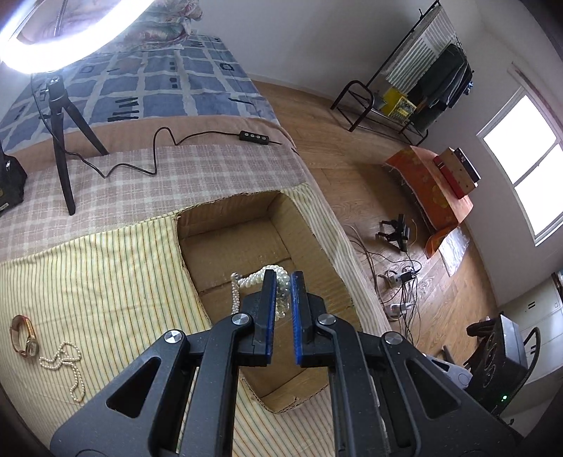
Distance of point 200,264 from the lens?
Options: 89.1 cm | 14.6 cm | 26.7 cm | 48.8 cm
26.7 cm
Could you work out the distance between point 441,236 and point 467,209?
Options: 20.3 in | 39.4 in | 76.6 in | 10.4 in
20.3 in
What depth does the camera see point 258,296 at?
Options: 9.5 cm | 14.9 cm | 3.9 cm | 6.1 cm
9.5 cm
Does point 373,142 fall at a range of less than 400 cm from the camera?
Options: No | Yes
Yes
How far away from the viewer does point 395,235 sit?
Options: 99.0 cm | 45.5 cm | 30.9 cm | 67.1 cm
99.0 cm
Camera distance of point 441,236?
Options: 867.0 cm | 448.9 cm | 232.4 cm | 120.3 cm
120.3 cm
